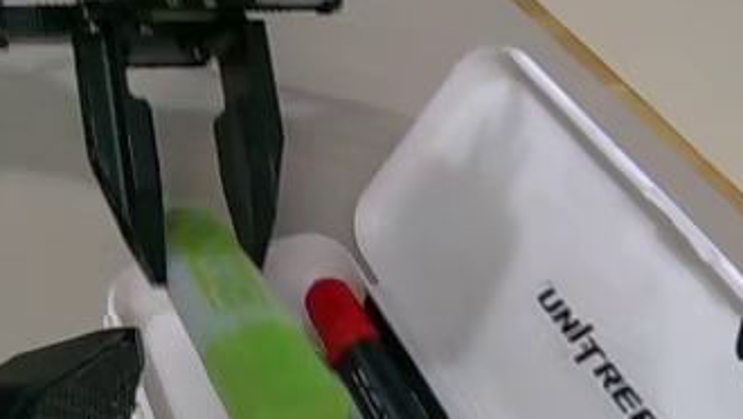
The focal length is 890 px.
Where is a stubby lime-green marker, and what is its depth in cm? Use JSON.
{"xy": [284, 402], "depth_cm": 21.7}
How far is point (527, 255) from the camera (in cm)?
26.6
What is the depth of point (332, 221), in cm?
35.4
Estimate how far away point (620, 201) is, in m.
0.246
